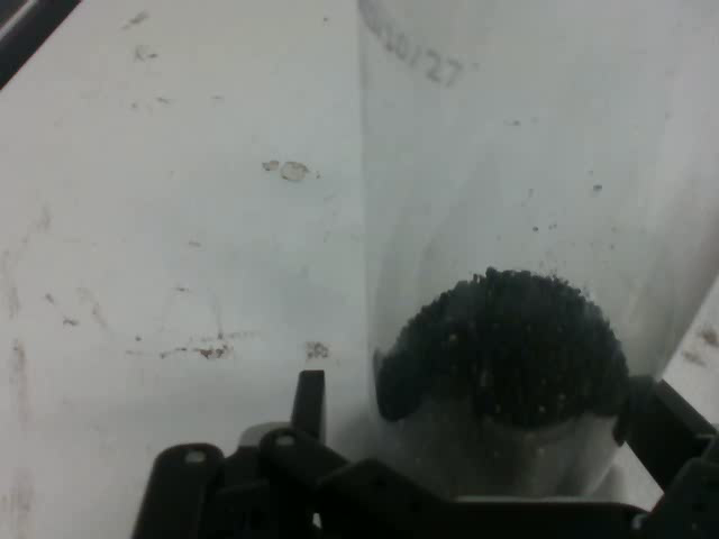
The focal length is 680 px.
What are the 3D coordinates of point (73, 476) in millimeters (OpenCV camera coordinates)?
(-84, 61, 202)

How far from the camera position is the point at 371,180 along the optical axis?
28.7cm

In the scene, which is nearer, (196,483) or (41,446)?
(196,483)

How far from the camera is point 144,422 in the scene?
8.39 inches

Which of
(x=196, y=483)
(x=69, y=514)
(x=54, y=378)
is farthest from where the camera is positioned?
(x=54, y=378)

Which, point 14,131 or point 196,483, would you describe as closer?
point 196,483

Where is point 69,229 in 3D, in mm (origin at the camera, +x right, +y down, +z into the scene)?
(-115, -15, 270)

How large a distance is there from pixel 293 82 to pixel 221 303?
0.139 meters

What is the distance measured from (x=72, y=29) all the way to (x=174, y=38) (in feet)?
0.192

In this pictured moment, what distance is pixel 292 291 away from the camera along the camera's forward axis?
247 millimetres

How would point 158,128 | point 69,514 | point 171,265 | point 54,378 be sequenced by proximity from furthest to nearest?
point 158,128 > point 171,265 > point 54,378 > point 69,514

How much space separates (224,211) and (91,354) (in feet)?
0.253

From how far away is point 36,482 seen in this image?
20.1cm

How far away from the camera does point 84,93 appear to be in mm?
331

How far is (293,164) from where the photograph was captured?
0.964ft

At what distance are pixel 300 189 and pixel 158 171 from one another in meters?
0.063

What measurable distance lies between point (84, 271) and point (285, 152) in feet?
0.320

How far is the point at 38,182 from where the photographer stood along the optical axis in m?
0.289

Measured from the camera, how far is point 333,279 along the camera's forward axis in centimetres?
25.0

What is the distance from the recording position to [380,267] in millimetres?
258

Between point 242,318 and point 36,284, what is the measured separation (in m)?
0.079

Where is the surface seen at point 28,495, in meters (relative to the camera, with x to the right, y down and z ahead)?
(-0.096, 0.066, 0.198)

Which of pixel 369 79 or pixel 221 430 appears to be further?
pixel 369 79
